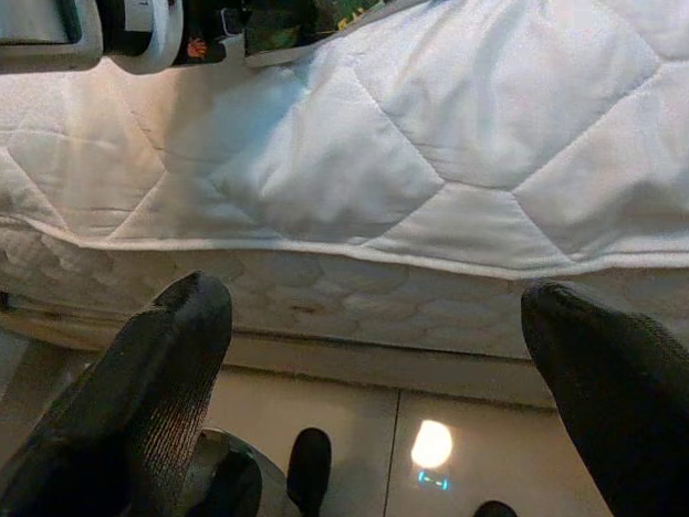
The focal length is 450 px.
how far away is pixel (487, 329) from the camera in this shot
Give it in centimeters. 39.8cm
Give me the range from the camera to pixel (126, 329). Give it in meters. 0.074m
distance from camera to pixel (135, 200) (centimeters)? 33.4cm
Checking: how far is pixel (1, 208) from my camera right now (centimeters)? 38.2cm
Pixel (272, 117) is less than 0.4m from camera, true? yep
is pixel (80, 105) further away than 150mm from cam yep
